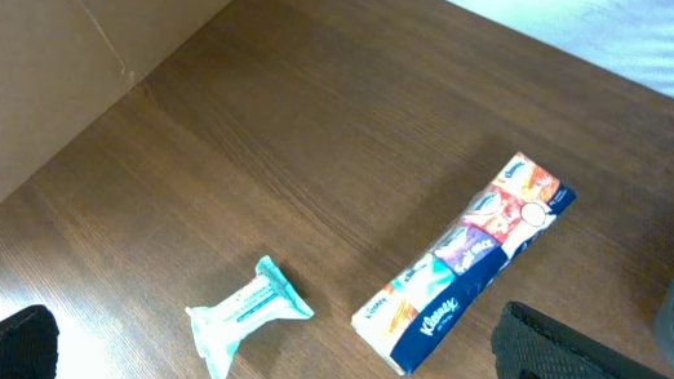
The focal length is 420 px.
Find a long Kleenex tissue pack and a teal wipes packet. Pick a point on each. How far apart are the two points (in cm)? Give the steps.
Long Kleenex tissue pack: at (409, 315), depth ~ 40.4 cm
Teal wipes packet: at (266, 301), depth ~ 43.7 cm
Offset in the image plane ~ 14.0 cm
Depth offset = 43.7 - 40.4 = 3.3 cm
Distance = sqrt(offset in the image plane**2 + depth offset**2) = sqrt(14.0**2 + 3.3**2) = 14.4 cm
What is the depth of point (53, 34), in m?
0.515
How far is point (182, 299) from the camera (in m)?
0.495
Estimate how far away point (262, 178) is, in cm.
55.7
